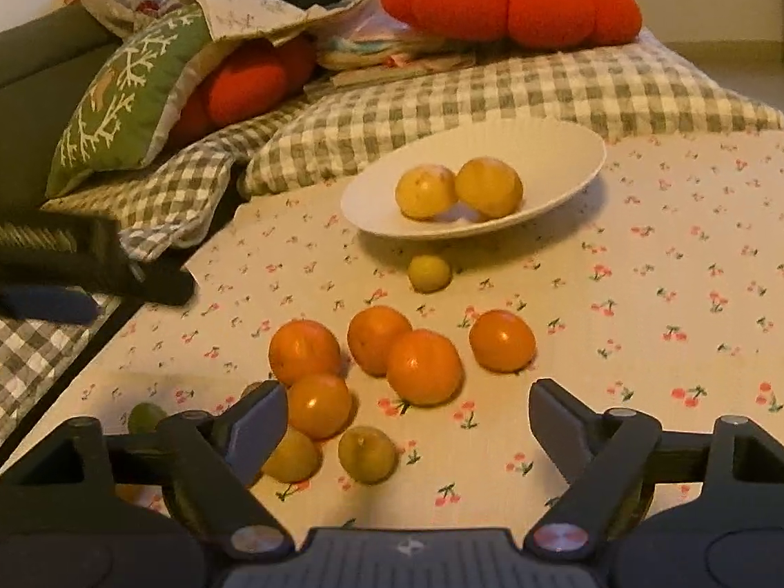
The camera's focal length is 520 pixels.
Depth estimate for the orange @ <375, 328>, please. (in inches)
Roughly 11.0 in from the viewpoint.
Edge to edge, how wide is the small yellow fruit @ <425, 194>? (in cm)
Roughly 4.7 cm.
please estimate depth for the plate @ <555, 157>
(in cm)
Close to 41.0 cm.
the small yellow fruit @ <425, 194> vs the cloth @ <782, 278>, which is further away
I think the small yellow fruit.
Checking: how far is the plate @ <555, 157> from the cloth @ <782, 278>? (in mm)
roughly 213 mm
